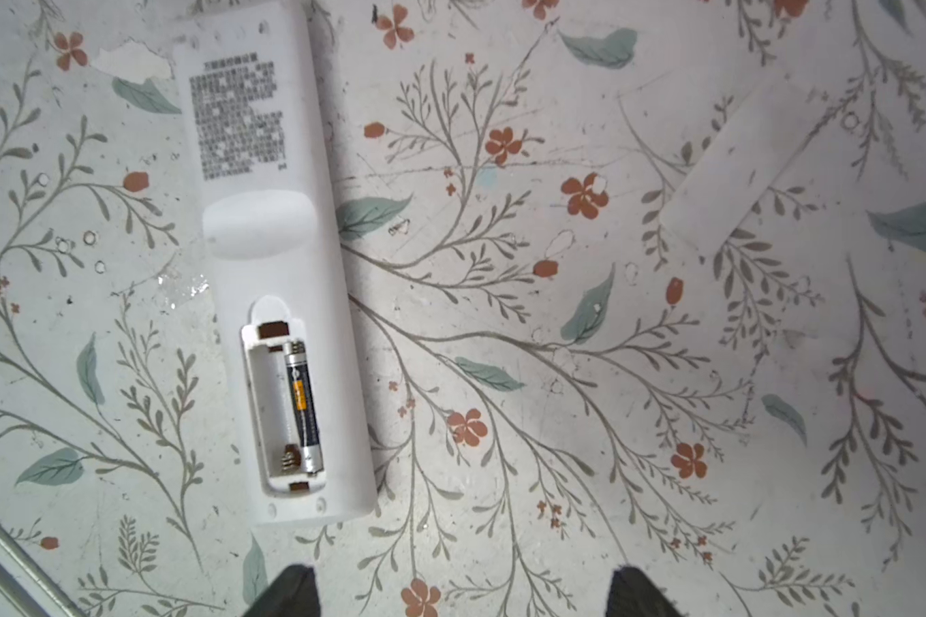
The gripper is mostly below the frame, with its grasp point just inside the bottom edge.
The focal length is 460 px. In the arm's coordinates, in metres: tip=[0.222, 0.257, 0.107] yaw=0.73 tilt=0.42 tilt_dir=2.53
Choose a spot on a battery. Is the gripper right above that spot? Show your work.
Battery: at (298, 365)
Spot straight below the gripper: (481, 451)
Error right in the picture ≈ -0.066 m
Error up in the picture ≈ 0.035 m
Picture right, in the arm's axes = (cos(yaw), sin(yaw)) = (cos(0.73), sin(0.73)) = (0.745, 0.667)
Picture up, in the arm's axes = (-sin(yaw), cos(yaw)) = (-0.667, 0.745)
Move = error right · picture right + error up · picture up = -0.066 · (0.745, 0.667) + 0.035 · (-0.667, 0.745) = (-0.073, -0.018) m
New position = tip + move = (0.222, 0.257) + (-0.073, -0.018) = (0.149, 0.239) m
Distance to move = √((-0.073)² + (-0.018)²) = 0.075 m
Lined up (within 0.02 m)? 0.075 ≥ 0.02, so no
